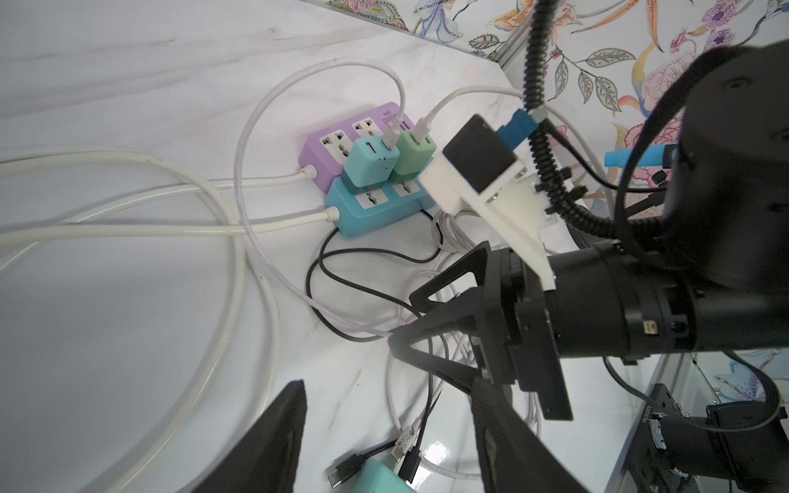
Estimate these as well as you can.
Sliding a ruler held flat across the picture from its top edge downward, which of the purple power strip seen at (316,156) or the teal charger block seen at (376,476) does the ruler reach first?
The purple power strip.

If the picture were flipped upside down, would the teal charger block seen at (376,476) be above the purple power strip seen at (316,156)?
Yes.

